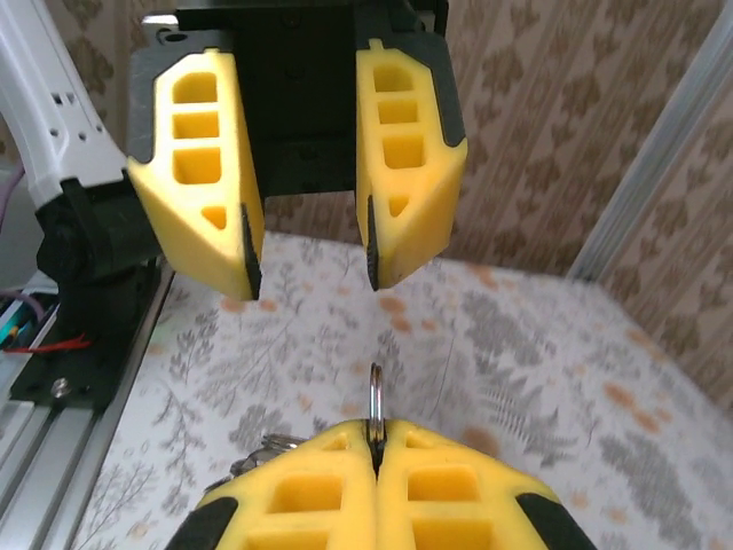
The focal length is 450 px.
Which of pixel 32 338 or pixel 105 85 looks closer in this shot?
pixel 32 338

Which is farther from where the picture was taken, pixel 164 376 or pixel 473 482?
pixel 164 376

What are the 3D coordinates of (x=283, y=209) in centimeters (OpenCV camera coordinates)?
(-14.3, -10.8, 73.8)

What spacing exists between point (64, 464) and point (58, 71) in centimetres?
29.3

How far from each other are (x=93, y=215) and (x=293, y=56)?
0.888 ft

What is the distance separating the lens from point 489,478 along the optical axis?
0.068m

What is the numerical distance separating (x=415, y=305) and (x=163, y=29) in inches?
19.84

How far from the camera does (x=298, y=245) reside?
0.656 m

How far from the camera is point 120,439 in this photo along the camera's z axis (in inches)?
13.43

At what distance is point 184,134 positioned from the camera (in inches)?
4.39

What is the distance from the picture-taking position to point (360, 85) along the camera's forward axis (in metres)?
0.117

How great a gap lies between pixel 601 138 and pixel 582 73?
120mm

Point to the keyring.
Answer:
[375, 399]

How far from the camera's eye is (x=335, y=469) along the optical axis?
0.072 metres

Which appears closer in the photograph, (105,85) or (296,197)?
(105,85)

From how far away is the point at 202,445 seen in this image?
0.355m

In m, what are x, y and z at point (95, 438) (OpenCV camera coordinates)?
(-0.211, 0.126, 0.339)

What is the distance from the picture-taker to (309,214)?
75.1cm
